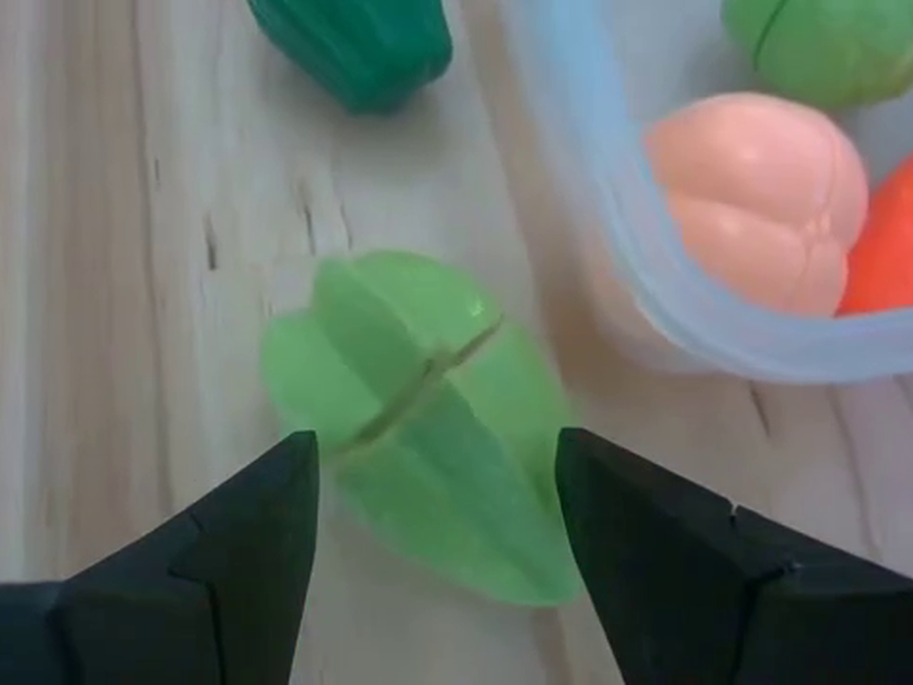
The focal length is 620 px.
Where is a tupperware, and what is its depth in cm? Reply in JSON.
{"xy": [621, 58], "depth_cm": 18.1}
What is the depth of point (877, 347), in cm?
8.1
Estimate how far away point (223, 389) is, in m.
0.153
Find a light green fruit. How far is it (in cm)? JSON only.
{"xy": [406, 371], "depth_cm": 11.4}
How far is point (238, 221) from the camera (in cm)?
16.8
